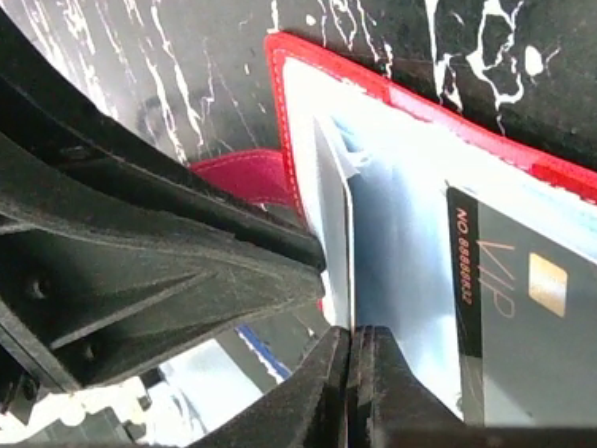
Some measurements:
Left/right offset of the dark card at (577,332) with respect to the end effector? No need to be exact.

It's 5cm right.

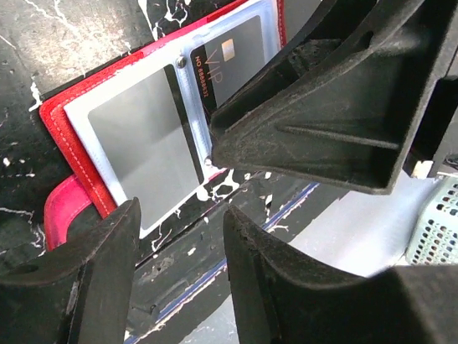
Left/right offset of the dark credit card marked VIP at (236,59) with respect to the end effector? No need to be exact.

It's 3cm right.

